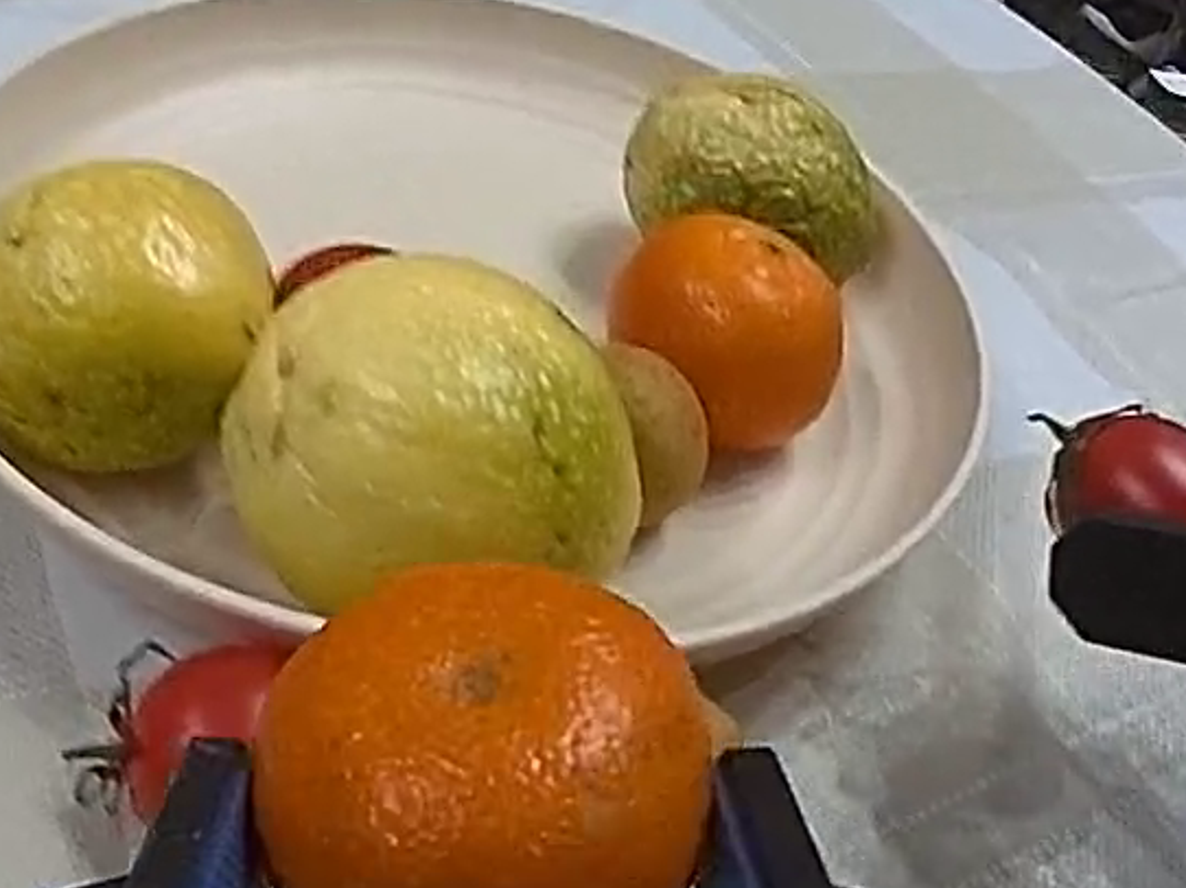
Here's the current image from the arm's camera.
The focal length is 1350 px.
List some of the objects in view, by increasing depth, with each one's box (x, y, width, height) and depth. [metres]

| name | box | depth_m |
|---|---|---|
| yellow green fruit | [221, 254, 418, 361] | 0.160 |
| yellow green fruit | [624, 74, 256, 208] | 0.242 |

